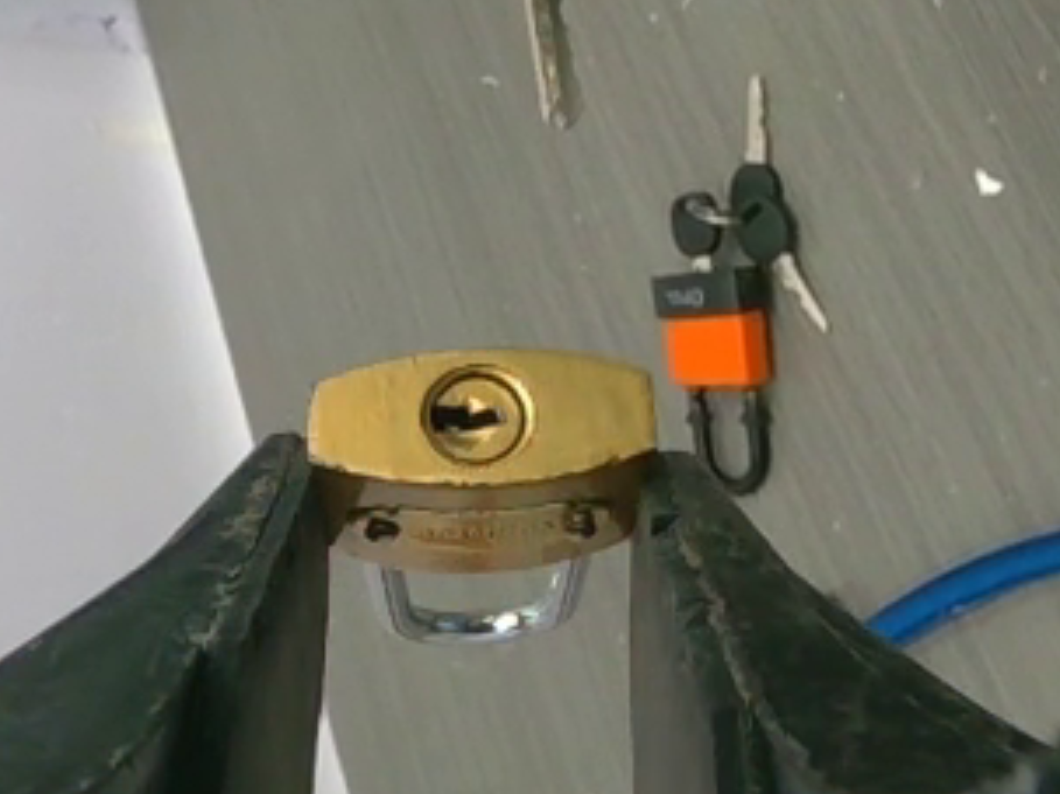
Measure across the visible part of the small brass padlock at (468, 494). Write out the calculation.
Real size ≈ 2.7 cm
Endpoints: (323, 494), (638, 494)
Size in pixels = 638 - 323 = 315 px
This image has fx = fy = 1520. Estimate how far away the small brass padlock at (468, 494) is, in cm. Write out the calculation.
Distance = focal length · real size / size in pixels = 1520 · 2.7 / 315 = 13.0 cm
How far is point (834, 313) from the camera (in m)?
0.521
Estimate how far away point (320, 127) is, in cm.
81.8
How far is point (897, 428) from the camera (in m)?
0.502
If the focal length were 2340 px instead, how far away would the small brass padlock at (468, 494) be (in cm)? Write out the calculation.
Distance = focal length · real size / size in pixels = 2340 · 2.7 / 315 = 20.1 cm
